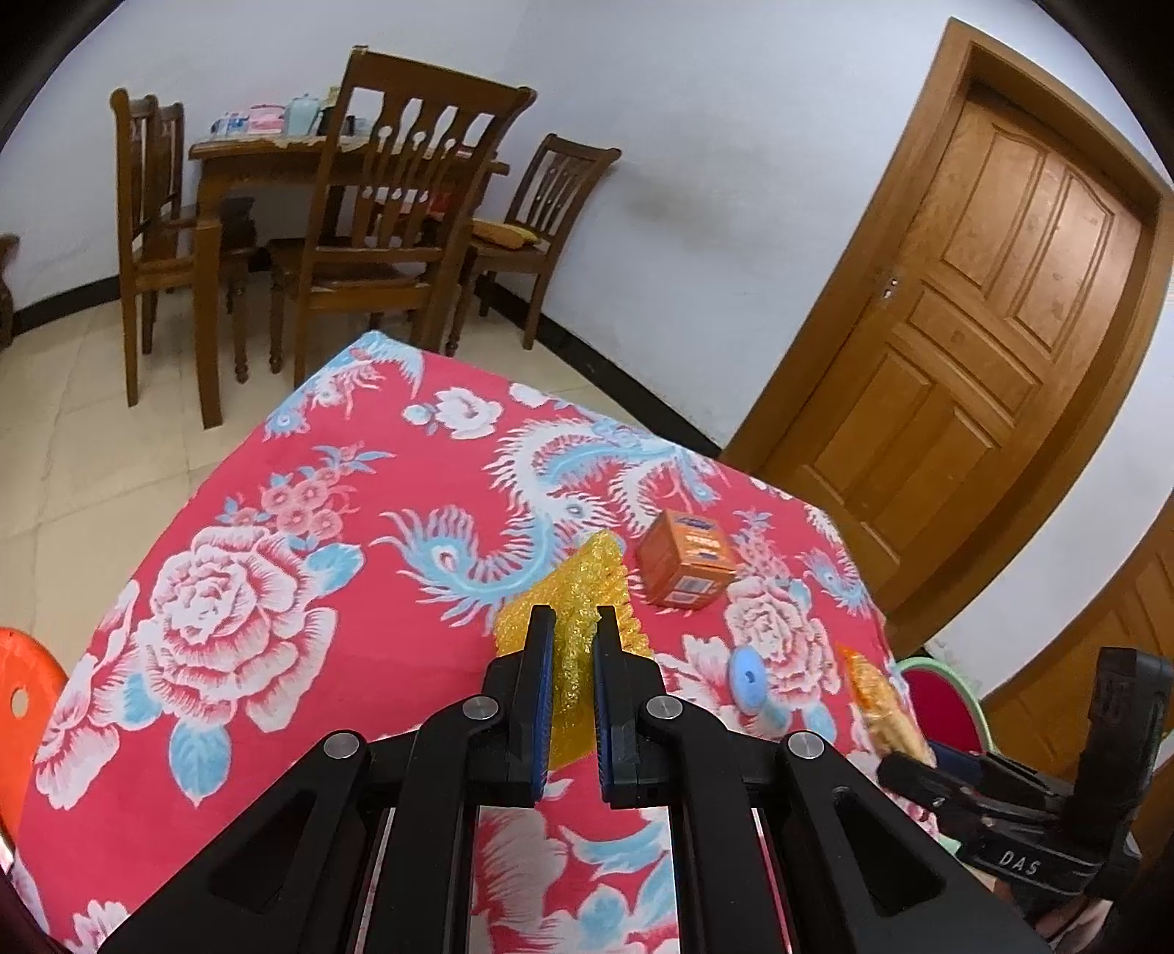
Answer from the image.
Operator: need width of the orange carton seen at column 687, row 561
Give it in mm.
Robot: 65 mm
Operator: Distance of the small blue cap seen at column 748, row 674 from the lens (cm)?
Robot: 26.6 cm
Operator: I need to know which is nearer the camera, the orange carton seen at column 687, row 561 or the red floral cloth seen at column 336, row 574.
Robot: the red floral cloth
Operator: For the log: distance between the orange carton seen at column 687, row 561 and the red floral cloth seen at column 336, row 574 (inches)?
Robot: 7.8 in
